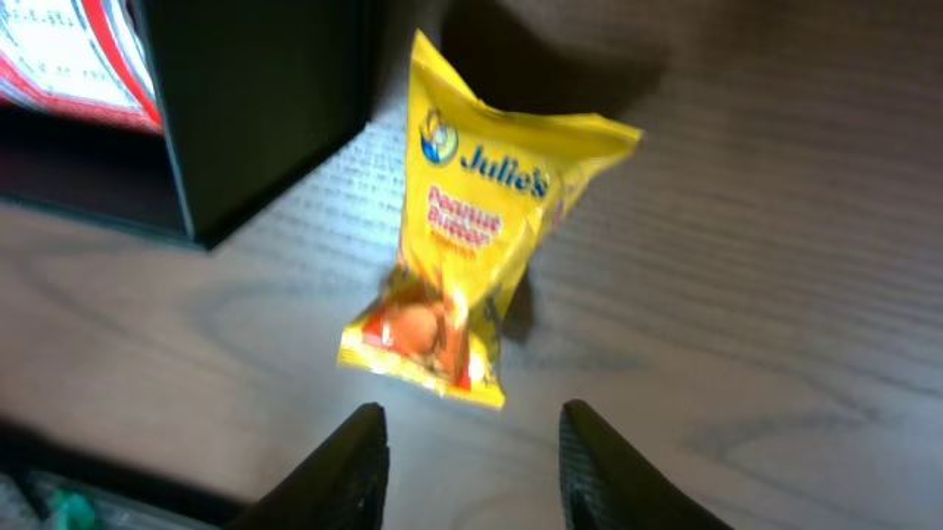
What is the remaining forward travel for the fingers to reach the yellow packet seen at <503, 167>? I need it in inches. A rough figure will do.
2
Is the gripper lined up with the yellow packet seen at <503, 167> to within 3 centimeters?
no
